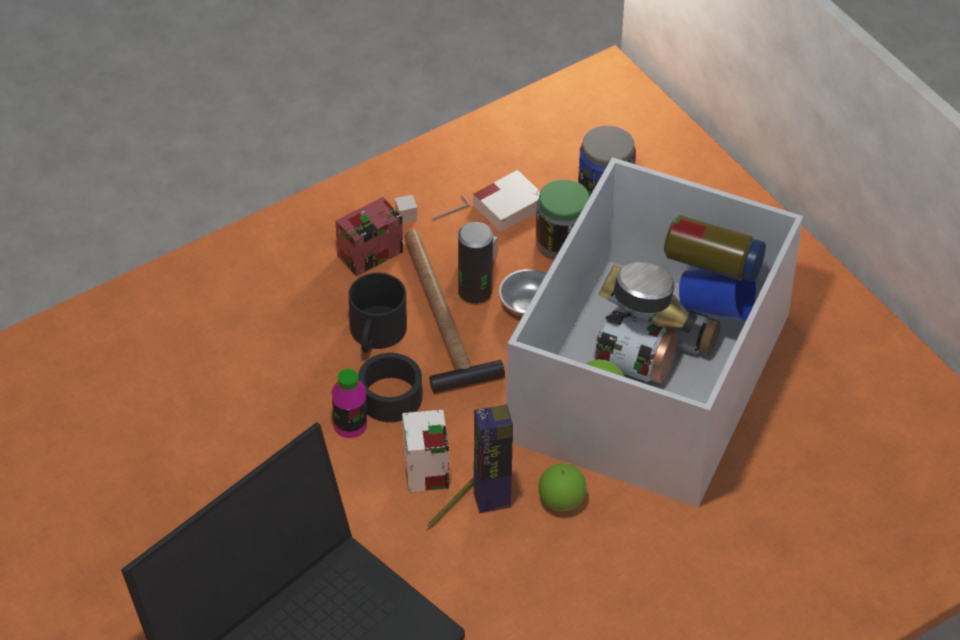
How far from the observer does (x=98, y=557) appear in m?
3.57

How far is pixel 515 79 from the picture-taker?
17.774 feet

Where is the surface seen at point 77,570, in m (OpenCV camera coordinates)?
(-0.563, 0.351, 3.555)

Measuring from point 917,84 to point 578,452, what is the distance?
2.347 ft

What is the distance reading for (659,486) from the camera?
363.8cm

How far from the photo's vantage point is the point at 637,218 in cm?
385.0

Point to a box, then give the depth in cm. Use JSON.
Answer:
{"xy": [493, 458], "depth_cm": 353.6}

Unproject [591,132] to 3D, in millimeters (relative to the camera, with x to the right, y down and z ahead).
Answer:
(174, -292, 3953)

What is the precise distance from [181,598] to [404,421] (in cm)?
43.4

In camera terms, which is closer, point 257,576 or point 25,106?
point 257,576

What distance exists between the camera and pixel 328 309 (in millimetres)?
3880

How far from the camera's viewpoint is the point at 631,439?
358.7 centimetres

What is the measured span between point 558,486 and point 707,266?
1.310ft

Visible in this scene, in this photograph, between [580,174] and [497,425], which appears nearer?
[497,425]

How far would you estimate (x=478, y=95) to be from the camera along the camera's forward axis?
5384 mm

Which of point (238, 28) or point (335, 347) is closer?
point (335, 347)

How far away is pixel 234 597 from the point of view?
11.333 ft

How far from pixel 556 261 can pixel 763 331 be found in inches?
12.71

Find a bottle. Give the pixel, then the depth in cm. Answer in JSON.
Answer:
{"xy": [349, 405], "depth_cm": 365.8}
